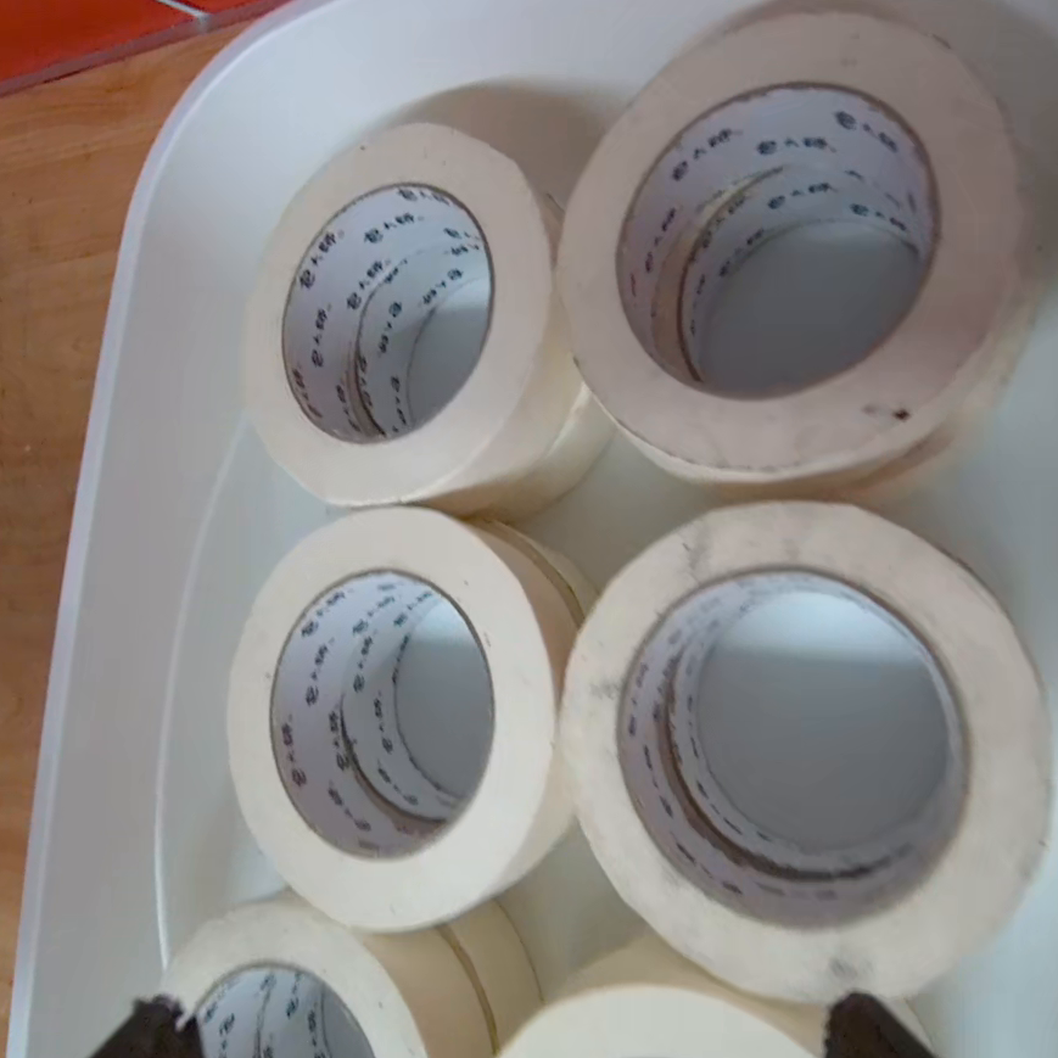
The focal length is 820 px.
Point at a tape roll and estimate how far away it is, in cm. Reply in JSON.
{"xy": [809, 911], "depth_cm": 20.4}
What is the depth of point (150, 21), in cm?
44.6
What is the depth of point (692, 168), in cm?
24.3
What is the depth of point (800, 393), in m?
0.209
